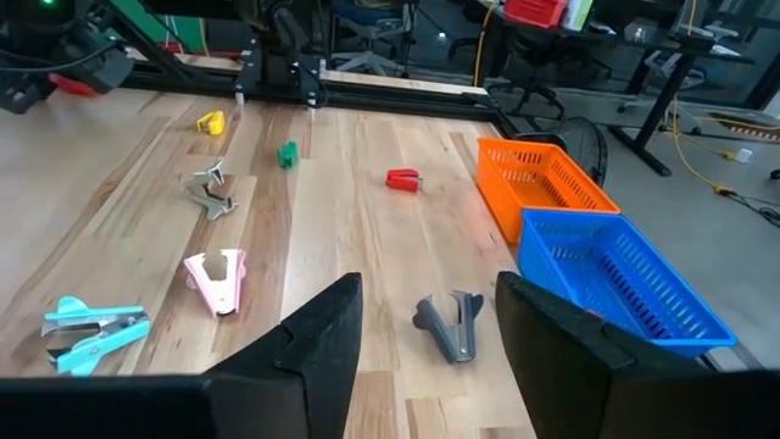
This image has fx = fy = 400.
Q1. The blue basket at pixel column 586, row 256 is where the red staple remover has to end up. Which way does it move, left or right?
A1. Right.

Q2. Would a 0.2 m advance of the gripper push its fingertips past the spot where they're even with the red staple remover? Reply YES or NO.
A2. NO.

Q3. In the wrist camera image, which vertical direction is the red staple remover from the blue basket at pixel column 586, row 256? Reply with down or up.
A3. Up.

